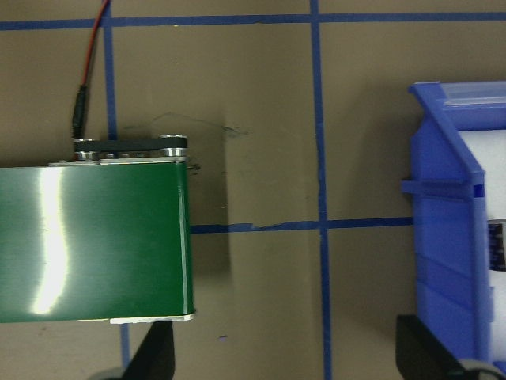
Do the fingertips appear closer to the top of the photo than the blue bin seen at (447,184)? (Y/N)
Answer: N
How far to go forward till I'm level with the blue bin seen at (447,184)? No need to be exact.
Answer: 0.18 m
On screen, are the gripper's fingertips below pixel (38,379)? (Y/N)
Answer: N
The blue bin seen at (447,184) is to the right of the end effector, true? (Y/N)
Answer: Y
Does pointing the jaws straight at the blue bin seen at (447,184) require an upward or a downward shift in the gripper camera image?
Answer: Up
